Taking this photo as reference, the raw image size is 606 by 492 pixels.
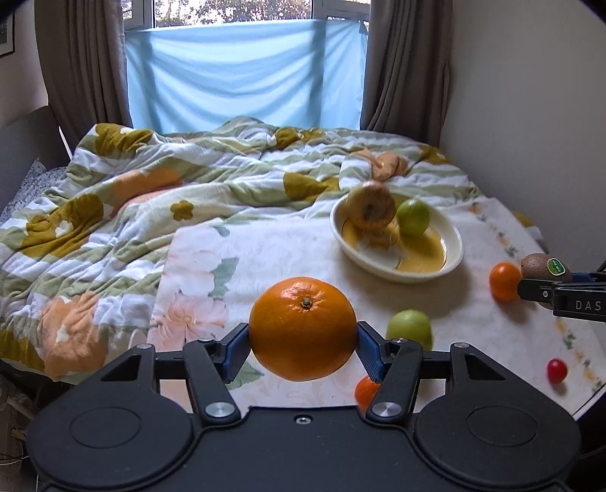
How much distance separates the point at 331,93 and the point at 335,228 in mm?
1334

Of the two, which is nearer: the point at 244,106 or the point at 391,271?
the point at 391,271

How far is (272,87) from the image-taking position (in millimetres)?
1274

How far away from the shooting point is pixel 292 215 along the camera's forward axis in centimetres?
74.4

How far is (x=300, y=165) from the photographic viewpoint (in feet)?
3.134

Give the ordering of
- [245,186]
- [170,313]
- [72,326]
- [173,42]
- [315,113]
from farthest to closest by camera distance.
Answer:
[315,113] > [173,42] > [245,186] > [72,326] > [170,313]

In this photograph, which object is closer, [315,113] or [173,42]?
[173,42]

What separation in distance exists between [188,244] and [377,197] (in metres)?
0.270

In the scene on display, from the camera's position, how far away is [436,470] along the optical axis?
4.0 centimetres

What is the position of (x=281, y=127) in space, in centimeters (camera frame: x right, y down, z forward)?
(-10.1, -63.0, 119.5)

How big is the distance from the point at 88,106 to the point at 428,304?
1.565 meters

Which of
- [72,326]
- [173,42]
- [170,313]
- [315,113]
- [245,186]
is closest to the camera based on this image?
[170,313]

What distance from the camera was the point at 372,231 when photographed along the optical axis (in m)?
0.402

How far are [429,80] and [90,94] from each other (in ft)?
5.620

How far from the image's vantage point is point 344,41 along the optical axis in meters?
1.136

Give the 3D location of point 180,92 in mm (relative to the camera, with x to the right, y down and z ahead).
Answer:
(-654, -908, 1191)

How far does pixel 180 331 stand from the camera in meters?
0.280

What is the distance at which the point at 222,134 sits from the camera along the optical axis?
42.83 inches

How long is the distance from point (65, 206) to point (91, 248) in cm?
21.3

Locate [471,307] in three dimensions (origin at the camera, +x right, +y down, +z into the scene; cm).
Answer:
(21.6, 5.6, 31.6)

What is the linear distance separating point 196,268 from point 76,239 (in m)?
0.621

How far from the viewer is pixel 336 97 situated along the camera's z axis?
137.3cm

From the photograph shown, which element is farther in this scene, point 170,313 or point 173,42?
point 173,42
